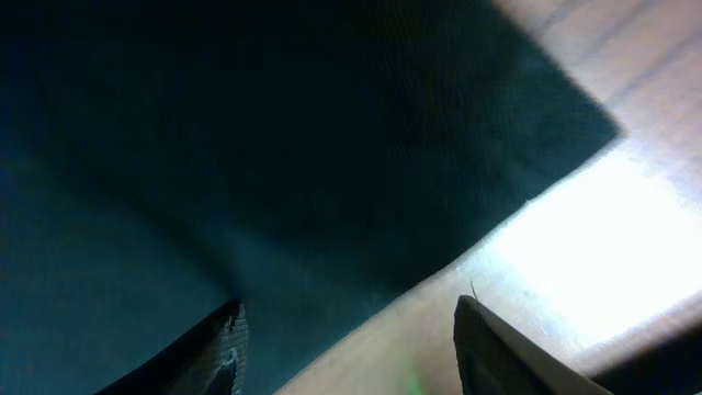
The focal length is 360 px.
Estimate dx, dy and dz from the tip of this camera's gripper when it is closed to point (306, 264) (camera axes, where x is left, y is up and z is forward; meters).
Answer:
(0.013, 0.013, 0.019)

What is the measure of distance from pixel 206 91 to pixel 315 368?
11.6 cm

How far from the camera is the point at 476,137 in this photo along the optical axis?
0.088 meters

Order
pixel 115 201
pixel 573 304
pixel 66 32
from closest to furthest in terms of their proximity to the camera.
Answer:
1. pixel 66 32
2. pixel 115 201
3. pixel 573 304

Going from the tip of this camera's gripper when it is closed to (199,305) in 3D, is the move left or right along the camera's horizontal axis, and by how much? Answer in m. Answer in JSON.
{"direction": "left", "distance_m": 0.050}

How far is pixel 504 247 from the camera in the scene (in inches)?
4.34

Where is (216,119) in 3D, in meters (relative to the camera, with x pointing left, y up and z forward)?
(0.031, 0.018, 0.085)

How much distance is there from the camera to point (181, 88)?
0.262 ft

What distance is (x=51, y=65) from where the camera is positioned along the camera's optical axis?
0.251ft

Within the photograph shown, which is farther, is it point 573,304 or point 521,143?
point 573,304

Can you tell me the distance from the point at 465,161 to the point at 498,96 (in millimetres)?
18

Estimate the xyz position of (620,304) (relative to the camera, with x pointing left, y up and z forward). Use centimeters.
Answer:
(-10.1, -4.0, 13.1)

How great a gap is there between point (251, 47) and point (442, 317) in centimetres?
10.8

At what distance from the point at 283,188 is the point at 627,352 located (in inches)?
6.39

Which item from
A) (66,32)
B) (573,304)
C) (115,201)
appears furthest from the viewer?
(573,304)

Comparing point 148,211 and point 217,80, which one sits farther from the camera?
point 148,211

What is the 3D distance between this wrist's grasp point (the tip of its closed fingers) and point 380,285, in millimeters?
27

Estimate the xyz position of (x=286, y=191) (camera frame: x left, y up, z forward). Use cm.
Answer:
(1.7, 0.1, 9.8)

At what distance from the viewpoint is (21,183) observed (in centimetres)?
9.3

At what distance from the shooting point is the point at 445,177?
95 mm

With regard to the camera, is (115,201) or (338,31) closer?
(338,31)

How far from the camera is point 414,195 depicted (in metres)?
0.099

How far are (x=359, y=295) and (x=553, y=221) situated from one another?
0.065 metres

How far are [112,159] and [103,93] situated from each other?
1.8 cm

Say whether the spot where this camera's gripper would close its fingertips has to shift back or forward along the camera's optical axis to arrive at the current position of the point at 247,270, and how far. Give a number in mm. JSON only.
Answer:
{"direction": "forward", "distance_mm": 19}

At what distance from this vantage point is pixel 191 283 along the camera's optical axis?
0.115 meters

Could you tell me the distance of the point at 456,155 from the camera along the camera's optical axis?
91 mm
